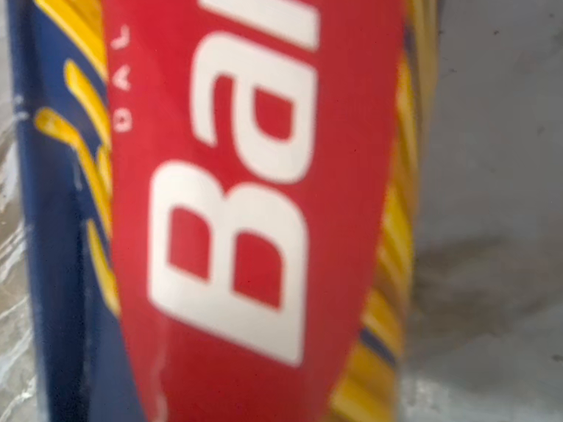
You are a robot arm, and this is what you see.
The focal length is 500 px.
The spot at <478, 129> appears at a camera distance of 12.4 centimetres.
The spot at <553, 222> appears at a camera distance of 12.5 centimetres.
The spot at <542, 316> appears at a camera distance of 12.9 centimetres.
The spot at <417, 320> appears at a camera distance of 13.7 centimetres.
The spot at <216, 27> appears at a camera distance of 4.8 centimetres.
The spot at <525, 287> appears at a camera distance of 12.9 centimetres.
